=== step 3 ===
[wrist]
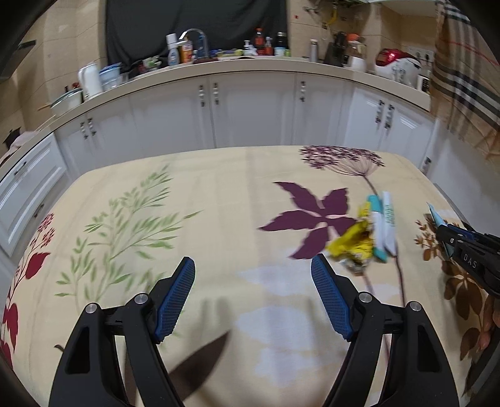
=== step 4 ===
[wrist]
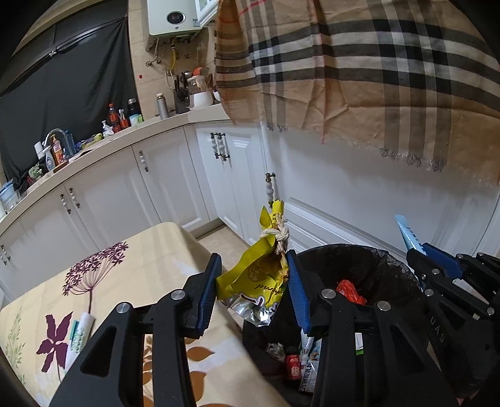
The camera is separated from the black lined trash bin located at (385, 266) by two hundred fifty-eight millimetres.
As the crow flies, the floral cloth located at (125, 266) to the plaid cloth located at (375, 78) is four hundred forty-seven millimetres.
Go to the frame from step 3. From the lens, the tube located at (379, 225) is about one hundred seventy-one millimetres away.
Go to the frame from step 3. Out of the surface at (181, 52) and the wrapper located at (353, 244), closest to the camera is the wrapper located at (353, 244).
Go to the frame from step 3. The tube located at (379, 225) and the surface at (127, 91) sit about one thousand one hundred twenty-seven millimetres from each other.
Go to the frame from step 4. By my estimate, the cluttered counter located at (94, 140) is nine hundred eighty-nine millimetres from the camera.
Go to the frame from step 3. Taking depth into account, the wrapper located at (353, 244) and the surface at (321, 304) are sixty-four millimetres apart.
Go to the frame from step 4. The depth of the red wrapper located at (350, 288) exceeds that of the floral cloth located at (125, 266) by sixty-seven millimetres.
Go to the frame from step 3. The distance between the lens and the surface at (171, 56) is one thousand one millimetres.
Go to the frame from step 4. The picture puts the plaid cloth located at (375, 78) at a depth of one hundred seventy-four millimetres.
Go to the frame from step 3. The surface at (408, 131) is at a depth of five hundred thirty-seven millimetres.
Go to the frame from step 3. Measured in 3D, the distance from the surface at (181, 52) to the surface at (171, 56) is seventy-eight millimetres.
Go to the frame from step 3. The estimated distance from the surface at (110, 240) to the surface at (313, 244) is two hundred twenty-seven millimetres.
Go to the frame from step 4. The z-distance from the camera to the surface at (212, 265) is one hundred two millimetres.
